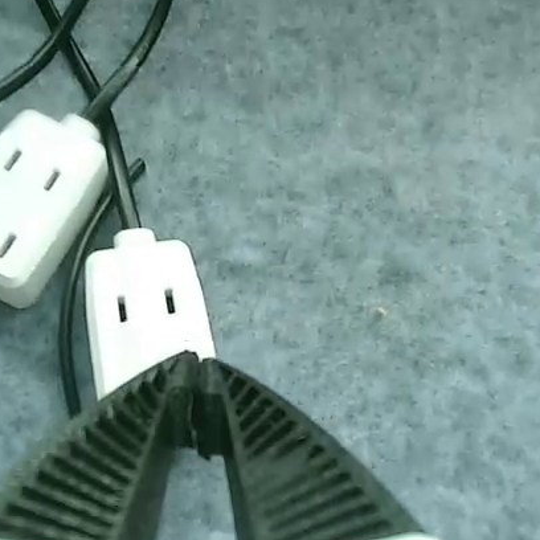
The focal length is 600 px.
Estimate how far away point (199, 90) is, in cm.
20.4
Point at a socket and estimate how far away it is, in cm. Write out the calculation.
Position in the image: (142, 303)
Opposite edges: (86, 319), (203, 295)
Apparent span = √((203 - 86)² + (319 - 295)²) = 119 px
Actual span ≈ 2.9 cm
Distance = focal length · actual span / apparent span = 600 · 2.9 / 119 = 14.6 cm
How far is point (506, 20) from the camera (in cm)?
23.4
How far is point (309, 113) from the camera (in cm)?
20.5
